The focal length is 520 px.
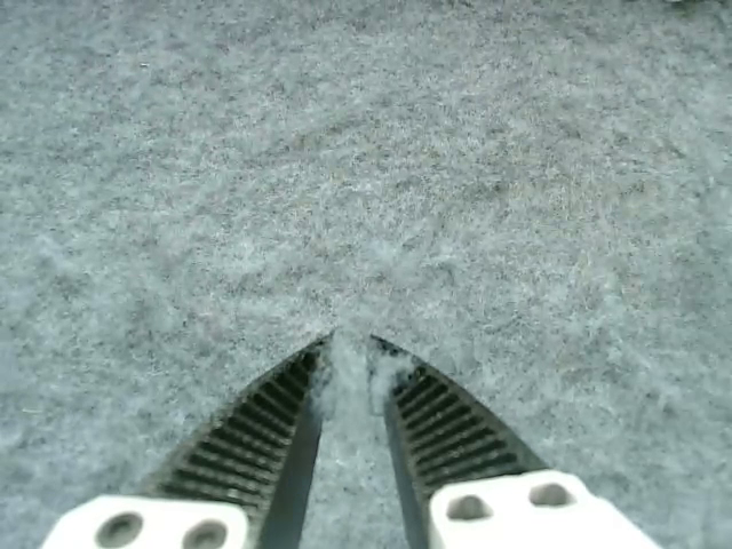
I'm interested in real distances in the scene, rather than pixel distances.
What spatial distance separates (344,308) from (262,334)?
1.12 inches

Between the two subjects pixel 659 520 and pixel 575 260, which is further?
pixel 575 260

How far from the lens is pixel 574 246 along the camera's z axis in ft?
0.62

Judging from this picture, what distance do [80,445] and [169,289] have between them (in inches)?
2.08

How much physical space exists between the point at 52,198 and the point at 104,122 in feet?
0.11

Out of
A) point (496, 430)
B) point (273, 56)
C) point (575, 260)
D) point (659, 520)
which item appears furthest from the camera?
point (273, 56)

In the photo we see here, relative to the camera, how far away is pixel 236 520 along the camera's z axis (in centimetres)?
7.4

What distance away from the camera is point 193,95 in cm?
20.1

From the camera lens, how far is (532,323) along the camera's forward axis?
7.01 inches

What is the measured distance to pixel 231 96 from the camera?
20.3 cm

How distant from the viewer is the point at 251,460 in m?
0.09

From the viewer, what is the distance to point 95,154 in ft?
0.62

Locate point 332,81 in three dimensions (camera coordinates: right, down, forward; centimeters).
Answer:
(-1.4, -7.7, 20.9)

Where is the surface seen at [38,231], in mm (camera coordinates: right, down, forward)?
(-112, -14, 176)

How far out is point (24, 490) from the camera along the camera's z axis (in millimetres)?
148

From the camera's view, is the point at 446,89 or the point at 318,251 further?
the point at 446,89

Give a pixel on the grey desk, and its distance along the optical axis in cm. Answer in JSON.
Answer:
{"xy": [366, 137], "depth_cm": 20.0}

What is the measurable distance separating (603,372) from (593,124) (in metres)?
0.10
